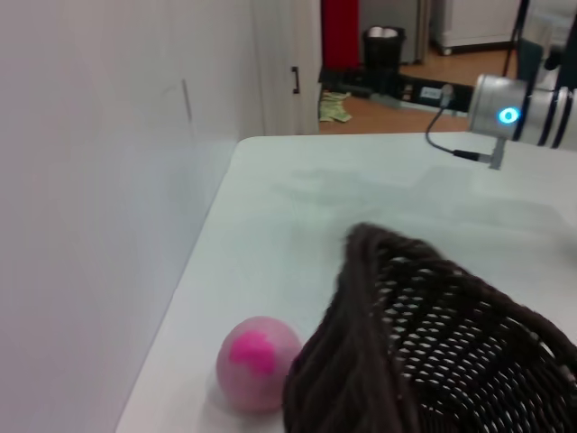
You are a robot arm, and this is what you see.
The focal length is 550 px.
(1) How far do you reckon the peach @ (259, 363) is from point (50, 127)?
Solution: A string stretched from the peach @ (259, 363) to point (50, 127) would measure 20.0 cm.
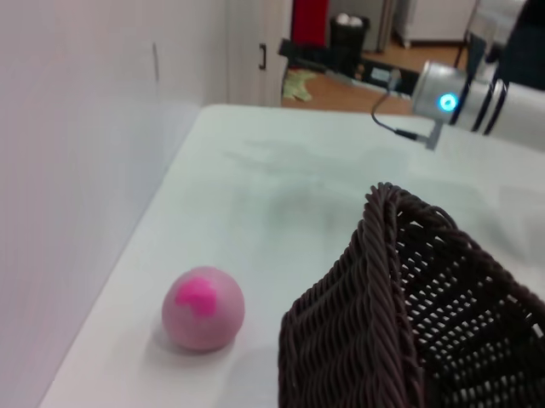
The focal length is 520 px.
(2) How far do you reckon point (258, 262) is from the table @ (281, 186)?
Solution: A string stretched from point (258, 262) to the table @ (281, 186) would measure 14.9 cm.
